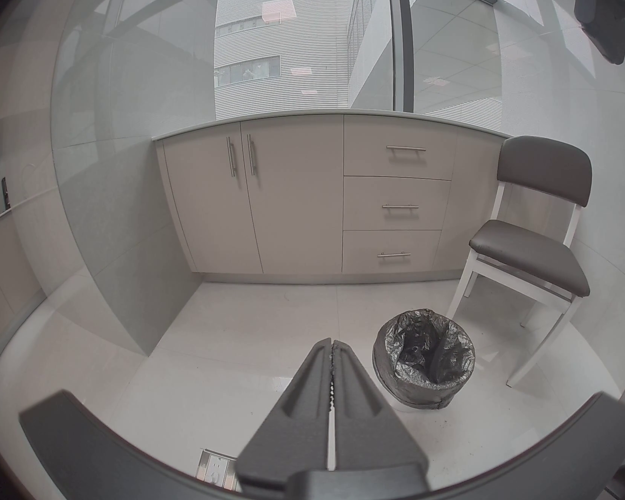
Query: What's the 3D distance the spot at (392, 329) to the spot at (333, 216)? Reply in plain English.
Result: The straight-line distance between the spot at (392, 329) and the spot at (333, 216) is 47.6 centimetres.
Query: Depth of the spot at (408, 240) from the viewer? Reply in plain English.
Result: The z-distance from the camera to the spot at (408, 240) is 79.3 centimetres.
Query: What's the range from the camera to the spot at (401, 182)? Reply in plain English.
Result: The spot at (401, 182) lies at roughly 67.3 centimetres from the camera.
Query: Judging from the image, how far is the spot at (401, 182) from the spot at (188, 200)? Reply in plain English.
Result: Between the spot at (401, 182) and the spot at (188, 200), the distance is 89.4 centimetres.
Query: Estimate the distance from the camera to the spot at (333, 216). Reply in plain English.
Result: In camera coordinates, the spot at (333, 216) has a depth of 76.7 centimetres.
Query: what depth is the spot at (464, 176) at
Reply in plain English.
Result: The z-distance from the camera to the spot at (464, 176) is 62.6 centimetres.
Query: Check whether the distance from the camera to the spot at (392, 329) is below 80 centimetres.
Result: Yes.
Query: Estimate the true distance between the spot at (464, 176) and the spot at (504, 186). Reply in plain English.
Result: The vector from the spot at (464, 176) to the spot at (504, 186) has a length of 18.1 centimetres.
